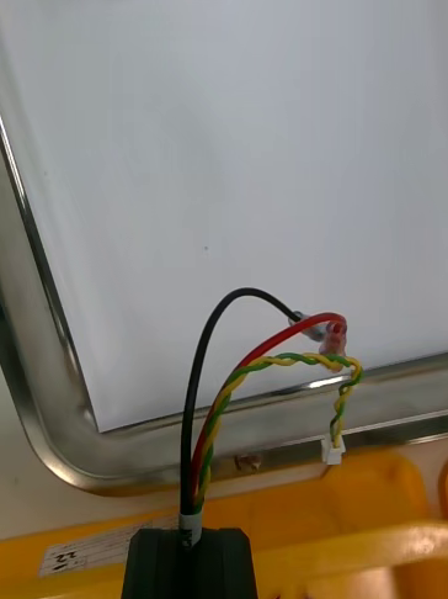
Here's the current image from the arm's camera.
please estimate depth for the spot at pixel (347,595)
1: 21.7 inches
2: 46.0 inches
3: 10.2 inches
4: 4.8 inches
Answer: 3
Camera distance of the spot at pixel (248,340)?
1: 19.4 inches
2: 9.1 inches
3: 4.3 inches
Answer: 2
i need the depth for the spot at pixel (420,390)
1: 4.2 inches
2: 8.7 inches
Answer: 2
